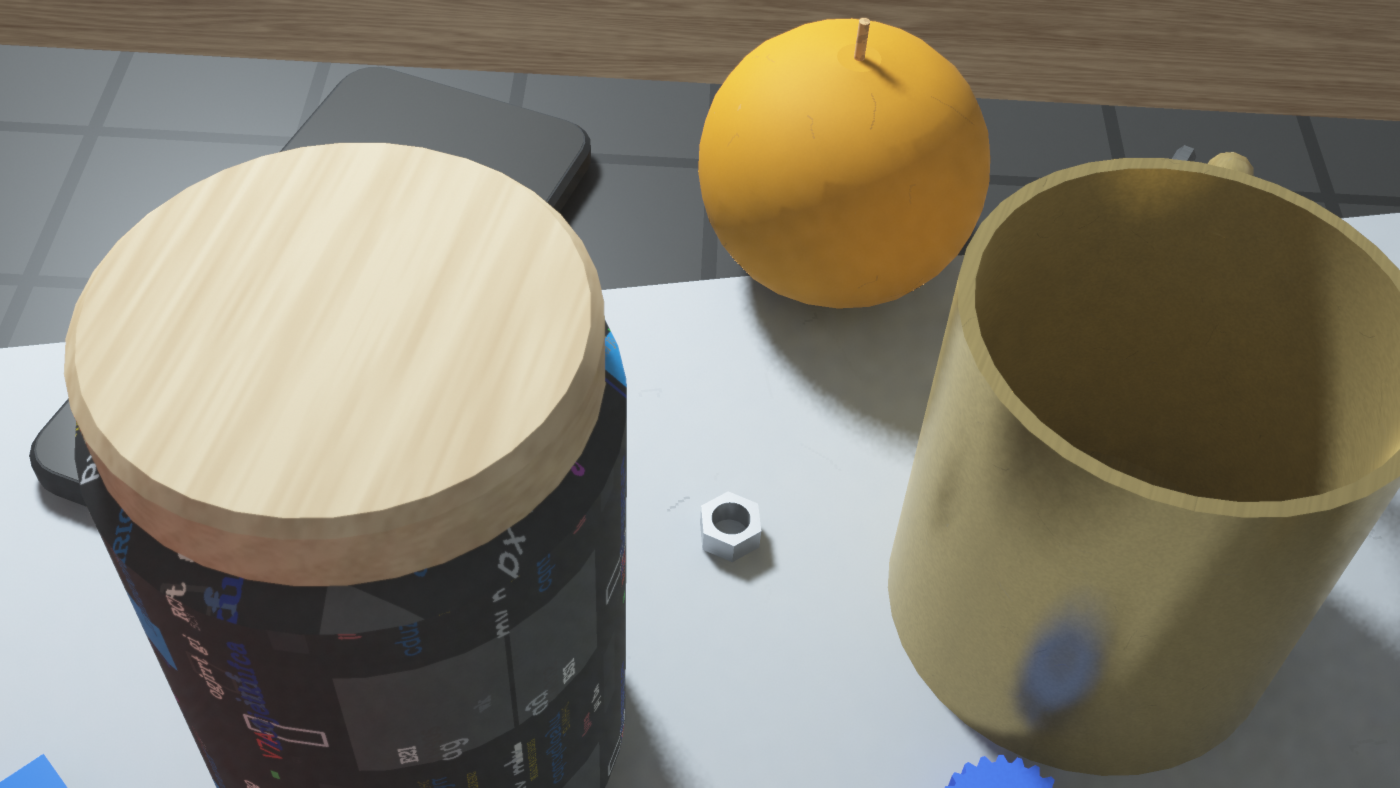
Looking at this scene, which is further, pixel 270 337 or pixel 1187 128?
pixel 1187 128

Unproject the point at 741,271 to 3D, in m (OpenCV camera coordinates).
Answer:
(0.011, -0.032, 0.401)

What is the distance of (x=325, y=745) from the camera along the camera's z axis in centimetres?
23.4

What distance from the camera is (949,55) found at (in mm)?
1831

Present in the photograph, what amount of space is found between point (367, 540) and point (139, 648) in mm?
149

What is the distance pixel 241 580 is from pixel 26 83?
28.6 centimetres

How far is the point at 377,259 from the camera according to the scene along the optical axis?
0.742 ft

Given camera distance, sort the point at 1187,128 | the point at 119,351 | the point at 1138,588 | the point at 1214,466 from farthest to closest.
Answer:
the point at 1187,128, the point at 1214,466, the point at 1138,588, the point at 119,351

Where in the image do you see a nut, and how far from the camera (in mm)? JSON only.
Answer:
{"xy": [735, 512], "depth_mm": 347}

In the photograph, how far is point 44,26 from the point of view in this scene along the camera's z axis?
179.8 cm

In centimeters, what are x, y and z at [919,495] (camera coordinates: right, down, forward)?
(4.3, 2.0, 30.4)

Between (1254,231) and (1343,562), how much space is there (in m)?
0.07

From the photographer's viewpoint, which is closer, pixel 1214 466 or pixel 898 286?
pixel 1214 466

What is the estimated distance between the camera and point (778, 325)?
0.39 meters

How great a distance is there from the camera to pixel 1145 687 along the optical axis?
285 millimetres

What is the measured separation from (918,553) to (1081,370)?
0.208 feet

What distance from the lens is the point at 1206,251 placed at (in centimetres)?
30.8

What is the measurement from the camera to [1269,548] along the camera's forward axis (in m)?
0.25
